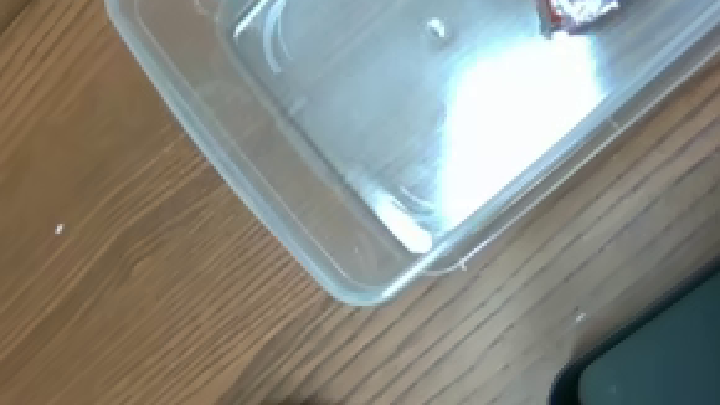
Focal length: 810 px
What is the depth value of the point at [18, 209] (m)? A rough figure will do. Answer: ~0.48 m
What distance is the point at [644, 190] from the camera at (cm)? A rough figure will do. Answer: ~38 cm
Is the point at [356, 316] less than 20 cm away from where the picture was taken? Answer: no
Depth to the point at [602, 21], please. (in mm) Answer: ~378 mm
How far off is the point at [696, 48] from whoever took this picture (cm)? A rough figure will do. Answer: ~37 cm
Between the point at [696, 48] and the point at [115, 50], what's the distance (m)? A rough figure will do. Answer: ~0.31 m
